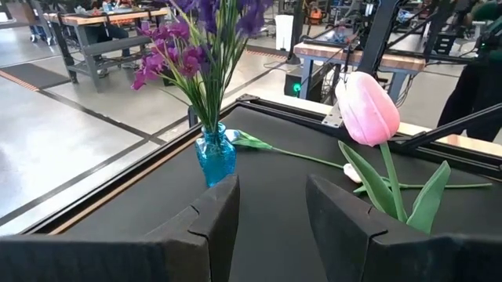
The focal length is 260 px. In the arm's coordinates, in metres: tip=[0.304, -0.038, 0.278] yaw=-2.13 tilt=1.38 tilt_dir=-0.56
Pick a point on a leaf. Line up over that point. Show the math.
Leaf: pixel (427, 200)
Going straight down, the gripper lands: below the picture
Error right in the picture ≈ 0.098 m
Error up in the picture ≈ 0.030 m
Picture right, in the arm's axes = (cos(yaw), sin(yaw)) = (cos(-2.13), sin(-2.13)) = (-0.531, -0.848)
Picture up, in the arm's axes = (-sin(yaw), cos(yaw)) = (0.848, -0.531)
Move = error right × picture right + error up × picture up = 0.098 × (-0.531, -0.848) + 0.030 × (0.848, -0.531) = (-0.027, -0.099) m
Goal = tip + move = (0.304, -0.038) + (-0.027, -0.099) = (0.277, -0.137) m
Distance to move = √((-0.027)² + (-0.099)²) = 0.103 m
Lined up before moving (within 0.02 m)? 0.103 ≥ 0.02, so no
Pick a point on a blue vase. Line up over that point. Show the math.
Blue vase: pixel (215, 149)
Going straight down, the gripper lands: below the picture
Error right in the picture ≈ -0.077 m
Error up in the picture ≈ 0.320 m
Picture right, in the arm's axes = (cos(yaw), sin(yaw)) = (cos(-2.13), sin(-2.13)) = (-0.531, -0.848)
Picture up, in the arm's axes = (-sin(yaw), cos(yaw)) = (0.848, -0.531)
Move = error right × picture right + error up × picture up = -0.077 × (-0.531, -0.848) + 0.320 × (0.848, -0.531) = (0.312, -0.105) m
Goal = tip + move = (0.304, -0.038) + (0.312, -0.105) = (0.616, -0.143) m
Distance to move = √(0.312² + (-0.105)²) = 0.329 m
Lined up before moving (within 0.02 m)? 0.329 ≥ 0.02, so no
